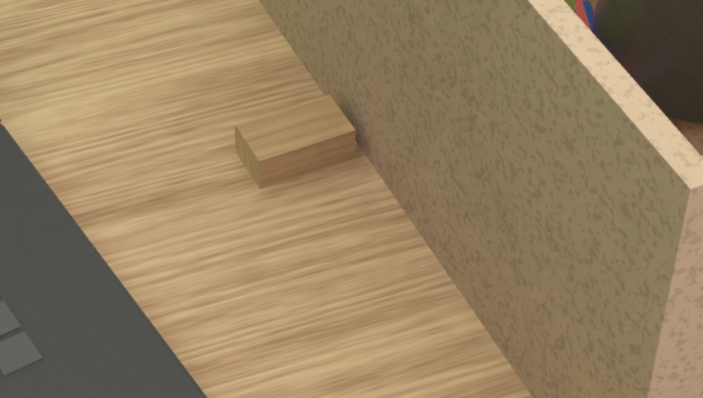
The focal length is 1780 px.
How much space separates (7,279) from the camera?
0.711 metres

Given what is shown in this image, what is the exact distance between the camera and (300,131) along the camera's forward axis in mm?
769

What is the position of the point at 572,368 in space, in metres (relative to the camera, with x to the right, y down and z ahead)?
(0.080, 0.061, 0.645)

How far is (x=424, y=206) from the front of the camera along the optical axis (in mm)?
735

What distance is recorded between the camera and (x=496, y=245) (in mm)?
676

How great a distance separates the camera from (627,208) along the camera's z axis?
568 millimetres

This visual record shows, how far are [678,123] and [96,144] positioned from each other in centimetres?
25.9

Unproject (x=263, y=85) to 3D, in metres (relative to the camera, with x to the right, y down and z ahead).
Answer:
(-0.040, -0.052, 0.815)

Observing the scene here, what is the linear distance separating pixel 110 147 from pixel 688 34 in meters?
0.254

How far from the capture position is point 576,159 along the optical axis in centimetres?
59.1

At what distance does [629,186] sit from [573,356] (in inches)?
3.93

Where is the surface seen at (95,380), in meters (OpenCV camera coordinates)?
(-0.097, 0.069, 0.675)

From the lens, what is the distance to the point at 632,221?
567 mm

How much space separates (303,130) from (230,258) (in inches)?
2.73

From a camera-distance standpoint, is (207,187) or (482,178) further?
(207,187)

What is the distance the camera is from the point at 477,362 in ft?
2.295

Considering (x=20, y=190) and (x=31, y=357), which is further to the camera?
(x=20, y=190)

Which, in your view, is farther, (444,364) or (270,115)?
(270,115)

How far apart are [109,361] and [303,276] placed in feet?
0.305

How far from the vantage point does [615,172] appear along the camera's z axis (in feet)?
1.863

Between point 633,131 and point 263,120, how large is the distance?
0.258 meters
